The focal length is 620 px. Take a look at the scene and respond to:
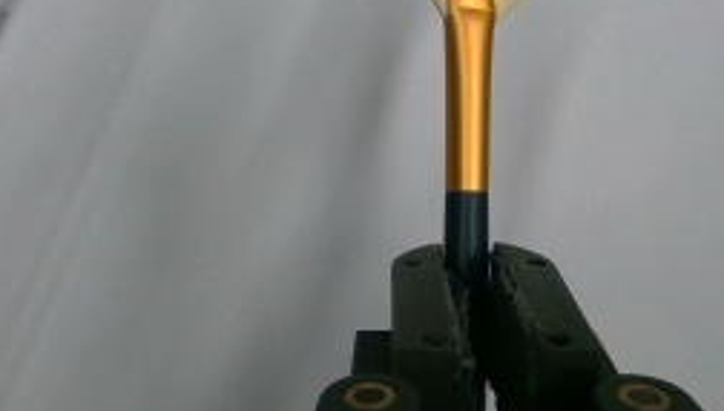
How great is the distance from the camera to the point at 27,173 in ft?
0.502

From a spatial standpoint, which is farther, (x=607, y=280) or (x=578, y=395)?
(x=607, y=280)

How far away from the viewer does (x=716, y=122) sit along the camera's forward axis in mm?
154

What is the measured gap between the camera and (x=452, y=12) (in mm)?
88

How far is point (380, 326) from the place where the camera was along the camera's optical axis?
0.145m

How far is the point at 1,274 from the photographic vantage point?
5.85 inches

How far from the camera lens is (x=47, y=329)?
14.6 centimetres

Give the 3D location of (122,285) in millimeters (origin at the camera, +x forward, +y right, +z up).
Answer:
(148, -55, -19)

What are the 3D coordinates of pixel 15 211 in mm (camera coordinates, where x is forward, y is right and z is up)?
(151, -80, -2)

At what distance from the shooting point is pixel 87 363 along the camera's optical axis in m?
0.144

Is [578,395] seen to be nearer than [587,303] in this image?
Yes

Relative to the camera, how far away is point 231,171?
0.153m

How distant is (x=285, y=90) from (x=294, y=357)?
2.54 inches

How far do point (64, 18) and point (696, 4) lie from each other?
160 mm

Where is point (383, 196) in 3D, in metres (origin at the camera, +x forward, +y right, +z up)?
(0.151, 0.006, 0.002)

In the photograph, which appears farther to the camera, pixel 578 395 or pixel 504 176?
pixel 504 176

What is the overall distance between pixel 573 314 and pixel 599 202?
0.263ft

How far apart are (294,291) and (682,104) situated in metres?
0.108

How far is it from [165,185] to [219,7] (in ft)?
0.152

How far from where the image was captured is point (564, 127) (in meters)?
0.154

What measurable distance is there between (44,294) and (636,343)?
14.0cm
